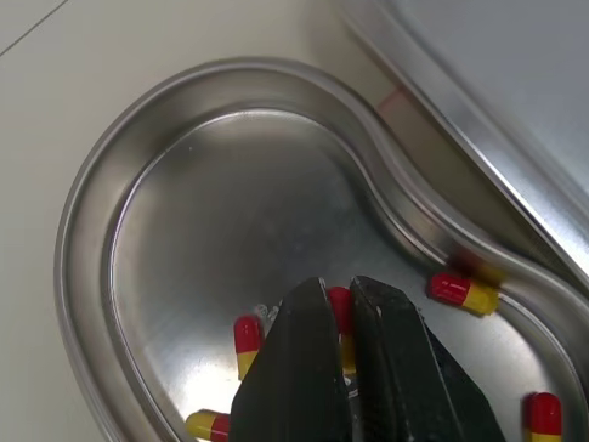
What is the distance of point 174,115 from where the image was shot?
0.163 m

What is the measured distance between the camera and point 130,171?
0.542 feet

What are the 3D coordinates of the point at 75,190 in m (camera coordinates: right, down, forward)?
(-0.069, -0.010, 0.151)

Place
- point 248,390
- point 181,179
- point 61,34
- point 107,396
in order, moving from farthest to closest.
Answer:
point 61,34 → point 181,179 → point 107,396 → point 248,390

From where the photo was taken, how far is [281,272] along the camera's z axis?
15.6 centimetres

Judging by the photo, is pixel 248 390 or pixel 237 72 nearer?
pixel 248 390

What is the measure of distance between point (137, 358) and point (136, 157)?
67 mm

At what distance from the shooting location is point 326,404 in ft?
0.194

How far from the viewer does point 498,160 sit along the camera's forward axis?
13.6 centimetres

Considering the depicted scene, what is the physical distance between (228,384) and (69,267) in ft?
0.203

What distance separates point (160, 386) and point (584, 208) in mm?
142

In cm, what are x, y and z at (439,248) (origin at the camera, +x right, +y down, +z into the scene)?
(4.4, 0.8, 14.5)

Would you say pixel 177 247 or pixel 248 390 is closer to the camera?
pixel 248 390

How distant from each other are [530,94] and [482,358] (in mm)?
87

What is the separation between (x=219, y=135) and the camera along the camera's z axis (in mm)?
169

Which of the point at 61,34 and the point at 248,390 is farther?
the point at 61,34

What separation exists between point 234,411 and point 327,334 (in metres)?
0.018

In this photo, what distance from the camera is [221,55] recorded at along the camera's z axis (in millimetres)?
181

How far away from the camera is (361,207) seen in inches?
6.18

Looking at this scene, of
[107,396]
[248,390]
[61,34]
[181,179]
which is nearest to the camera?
[248,390]

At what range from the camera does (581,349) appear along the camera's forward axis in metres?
0.130

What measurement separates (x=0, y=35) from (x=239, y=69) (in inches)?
4.77

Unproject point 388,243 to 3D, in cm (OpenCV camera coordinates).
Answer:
(3.0, 0.7, 15.2)
